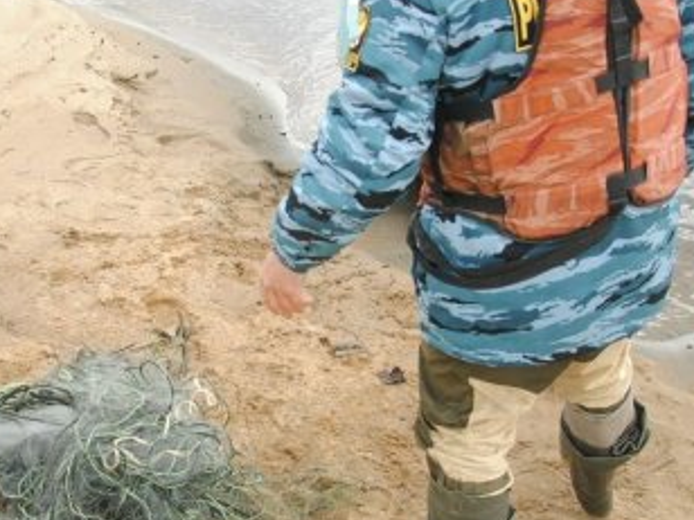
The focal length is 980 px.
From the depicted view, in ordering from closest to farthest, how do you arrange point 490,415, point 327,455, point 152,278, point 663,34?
1. point 663,34
2. point 490,415
3. point 327,455
4. point 152,278

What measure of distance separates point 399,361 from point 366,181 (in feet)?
5.97

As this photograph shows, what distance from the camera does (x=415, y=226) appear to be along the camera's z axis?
2.19 m

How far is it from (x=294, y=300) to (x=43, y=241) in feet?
7.84

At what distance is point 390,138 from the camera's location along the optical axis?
6.02 feet

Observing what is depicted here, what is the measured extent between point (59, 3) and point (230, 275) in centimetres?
425

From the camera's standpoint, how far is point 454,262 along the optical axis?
2.08 metres

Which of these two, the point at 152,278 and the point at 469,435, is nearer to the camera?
the point at 469,435

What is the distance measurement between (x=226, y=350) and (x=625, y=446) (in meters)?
1.49

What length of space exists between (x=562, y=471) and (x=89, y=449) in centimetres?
148

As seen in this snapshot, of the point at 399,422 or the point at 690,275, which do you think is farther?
the point at 690,275

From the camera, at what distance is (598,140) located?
1918 millimetres

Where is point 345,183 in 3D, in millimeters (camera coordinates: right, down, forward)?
(-4, -147, 1893)

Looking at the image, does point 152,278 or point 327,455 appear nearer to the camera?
point 327,455

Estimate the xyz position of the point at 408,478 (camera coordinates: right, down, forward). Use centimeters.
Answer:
(19, 68, 307)

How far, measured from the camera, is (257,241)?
14.3 ft

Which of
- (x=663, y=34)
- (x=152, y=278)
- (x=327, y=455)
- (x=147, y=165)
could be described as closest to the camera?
(x=663, y=34)

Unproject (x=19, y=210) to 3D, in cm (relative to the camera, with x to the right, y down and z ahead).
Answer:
(-151, -23, 440)

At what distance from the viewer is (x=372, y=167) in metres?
1.86

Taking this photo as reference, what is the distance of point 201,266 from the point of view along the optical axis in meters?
4.07

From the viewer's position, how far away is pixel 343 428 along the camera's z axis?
3252 mm

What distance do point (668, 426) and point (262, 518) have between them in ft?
4.81

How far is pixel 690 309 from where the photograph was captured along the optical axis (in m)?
4.25
